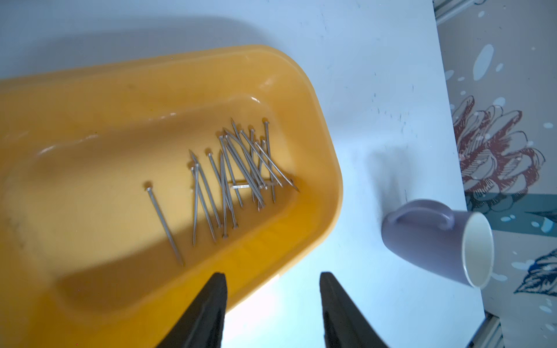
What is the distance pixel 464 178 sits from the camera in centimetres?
49.7

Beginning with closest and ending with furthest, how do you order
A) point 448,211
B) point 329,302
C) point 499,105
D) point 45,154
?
point 329,302 < point 45,154 < point 448,211 < point 499,105

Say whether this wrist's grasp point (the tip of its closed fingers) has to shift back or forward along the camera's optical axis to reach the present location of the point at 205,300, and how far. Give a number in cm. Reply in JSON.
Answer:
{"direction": "back", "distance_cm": 2.0}

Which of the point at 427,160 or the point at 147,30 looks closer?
the point at 147,30

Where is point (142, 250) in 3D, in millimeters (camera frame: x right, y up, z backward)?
(-112, -63, -165)

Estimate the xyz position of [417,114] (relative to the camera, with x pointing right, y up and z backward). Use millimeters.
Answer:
(275, 102, -377)

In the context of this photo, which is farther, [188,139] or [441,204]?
[441,204]

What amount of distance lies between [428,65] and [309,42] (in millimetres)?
307

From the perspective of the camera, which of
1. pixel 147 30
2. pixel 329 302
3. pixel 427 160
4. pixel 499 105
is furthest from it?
pixel 499 105

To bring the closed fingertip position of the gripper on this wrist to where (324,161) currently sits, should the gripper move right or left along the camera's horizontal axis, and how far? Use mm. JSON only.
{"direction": "right", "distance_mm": 47}

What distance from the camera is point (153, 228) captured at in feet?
0.56

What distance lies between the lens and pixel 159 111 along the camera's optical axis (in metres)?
0.17

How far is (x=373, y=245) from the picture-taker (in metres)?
0.30

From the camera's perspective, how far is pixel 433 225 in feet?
0.79

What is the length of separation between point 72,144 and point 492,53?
2.322 feet

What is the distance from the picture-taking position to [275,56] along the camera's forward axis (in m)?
0.16

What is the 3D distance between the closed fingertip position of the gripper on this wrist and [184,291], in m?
0.12

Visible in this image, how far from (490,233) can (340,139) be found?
212 millimetres

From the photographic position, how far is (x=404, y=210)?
0.26 m

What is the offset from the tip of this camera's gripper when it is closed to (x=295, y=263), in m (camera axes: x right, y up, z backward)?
(0.016, -0.020, -0.064)

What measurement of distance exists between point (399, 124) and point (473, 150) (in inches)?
11.38

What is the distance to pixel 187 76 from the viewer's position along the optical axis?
144mm

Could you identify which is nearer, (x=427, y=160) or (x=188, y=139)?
(x=188, y=139)

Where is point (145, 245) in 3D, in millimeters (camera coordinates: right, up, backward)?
(-111, -60, -166)

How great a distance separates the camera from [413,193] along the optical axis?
35.4cm

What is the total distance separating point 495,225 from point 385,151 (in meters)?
0.40

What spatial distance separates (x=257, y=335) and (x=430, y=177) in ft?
1.30
